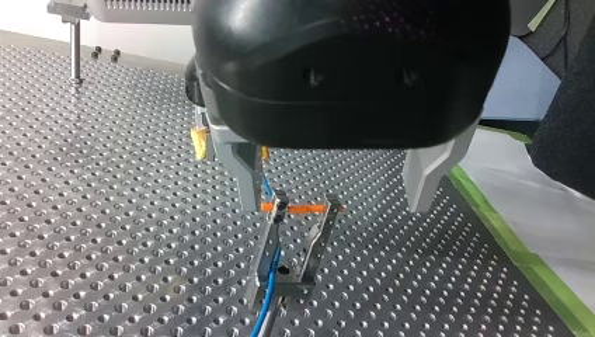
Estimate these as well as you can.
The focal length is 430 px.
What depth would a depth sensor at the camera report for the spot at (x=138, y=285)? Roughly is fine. 330 mm
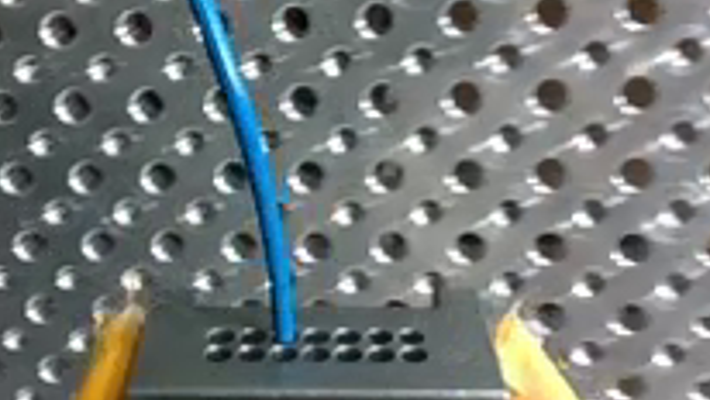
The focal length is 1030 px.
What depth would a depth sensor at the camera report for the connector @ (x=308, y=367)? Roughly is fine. 110 mm
